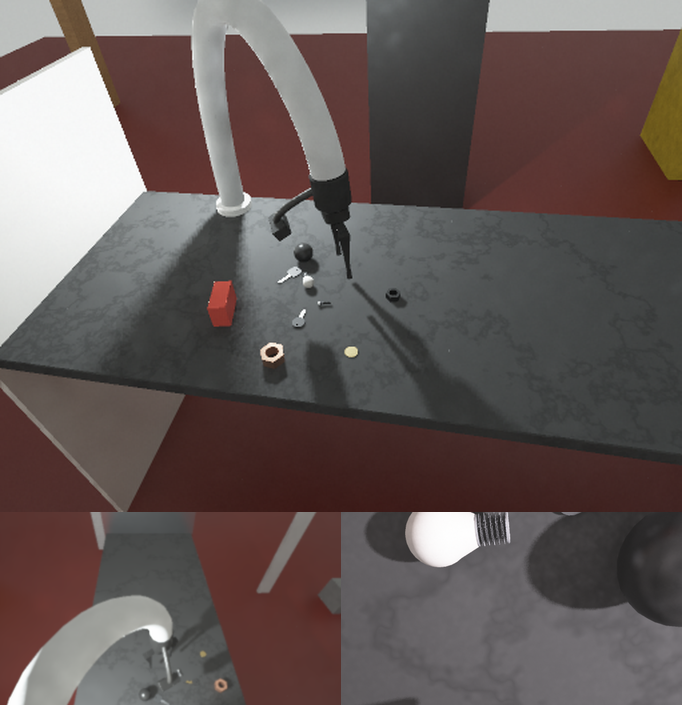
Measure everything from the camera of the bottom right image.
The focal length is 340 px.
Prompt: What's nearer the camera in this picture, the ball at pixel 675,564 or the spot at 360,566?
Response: The ball at pixel 675,564 is closer to the camera.

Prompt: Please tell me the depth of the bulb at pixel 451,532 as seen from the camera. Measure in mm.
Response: 117 mm or so.

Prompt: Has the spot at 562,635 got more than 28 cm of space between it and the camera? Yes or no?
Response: No

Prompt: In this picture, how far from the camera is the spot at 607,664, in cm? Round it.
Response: I'd say 17 cm.

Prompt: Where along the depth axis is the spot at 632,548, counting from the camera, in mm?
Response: 115 mm.

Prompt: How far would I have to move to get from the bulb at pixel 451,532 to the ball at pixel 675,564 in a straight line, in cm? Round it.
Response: Looks like 7 cm.

